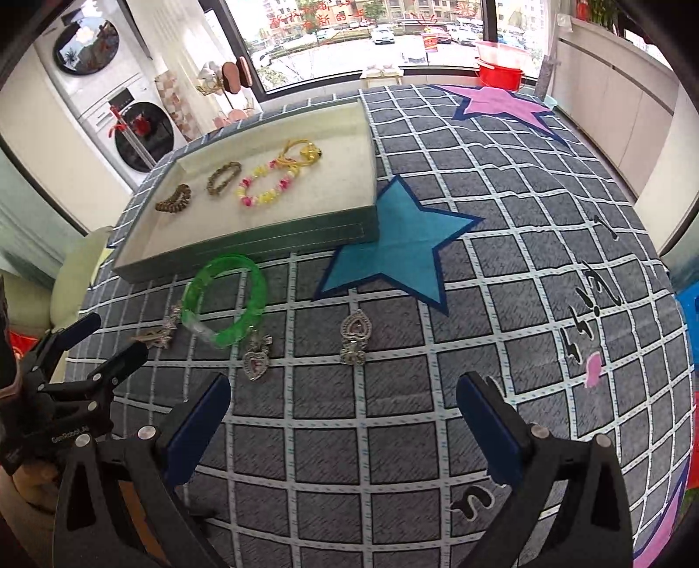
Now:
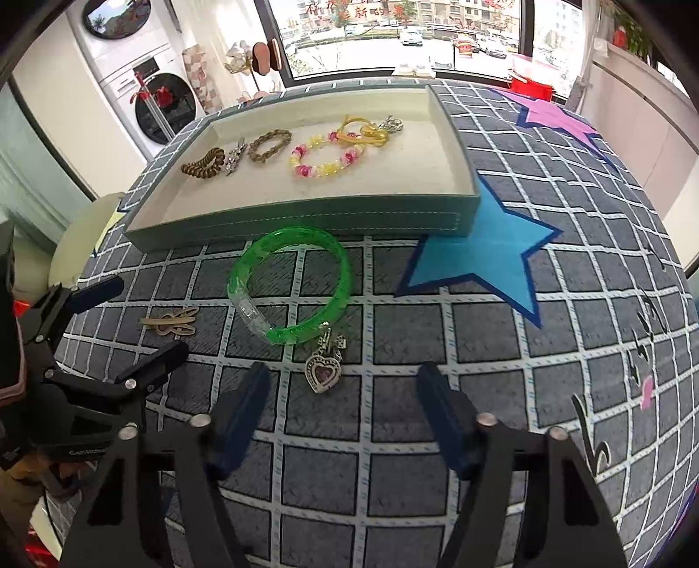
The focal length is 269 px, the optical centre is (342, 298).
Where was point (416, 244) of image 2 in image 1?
[332, 254]
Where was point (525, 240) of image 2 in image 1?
[438, 235]
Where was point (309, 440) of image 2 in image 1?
[249, 418]
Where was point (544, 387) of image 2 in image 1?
[450, 370]
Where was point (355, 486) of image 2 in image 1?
[284, 455]
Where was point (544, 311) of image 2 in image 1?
[453, 299]
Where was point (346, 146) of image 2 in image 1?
[284, 171]
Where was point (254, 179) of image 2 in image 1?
[212, 211]
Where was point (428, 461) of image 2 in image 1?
[338, 434]
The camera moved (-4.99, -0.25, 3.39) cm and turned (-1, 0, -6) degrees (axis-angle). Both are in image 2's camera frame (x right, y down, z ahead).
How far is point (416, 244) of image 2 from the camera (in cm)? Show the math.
Same point in image 1: (332, 254)
Lens distortion: small
Without the rotation = (332, 254) rotated by (1, 0, 6) degrees = (337, 248)
Disparity in x = 337 - 416 = -79 px
Pixels from centre = 337 - 342 = -5 px
Depth = (focal length × move right - pixels from centre × move ahead) / disparity = (269 × (-4.99) - (-5) × 3.39) / (-79) = (-1342.31 - (-16.95)) / (-79) = -1325.36 / (-79) = 16.8 cm
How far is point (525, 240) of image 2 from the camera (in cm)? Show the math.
Same point in image 1: (438, 235)
Lens distortion: too large to triangulate
Estimated depth ≈ 14.9 cm
